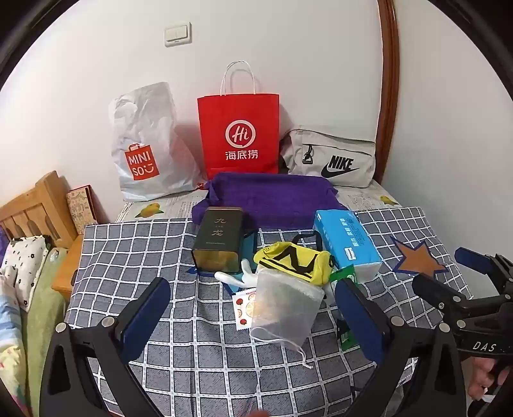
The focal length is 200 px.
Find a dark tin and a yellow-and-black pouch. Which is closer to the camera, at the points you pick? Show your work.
Dark tin: pixel (220, 241), depth ≈ 32.2 cm
Yellow-and-black pouch: pixel (297, 261), depth ≈ 27.3 cm
Depths: 27.3 < 32.2
Closer: yellow-and-black pouch
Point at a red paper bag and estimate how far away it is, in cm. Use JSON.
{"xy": [239, 135], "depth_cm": 52.5}
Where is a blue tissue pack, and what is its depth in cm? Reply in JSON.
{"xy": [346, 244], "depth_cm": 31.7}
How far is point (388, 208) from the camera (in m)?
0.479
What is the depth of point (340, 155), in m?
0.561
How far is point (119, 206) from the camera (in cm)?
72.5
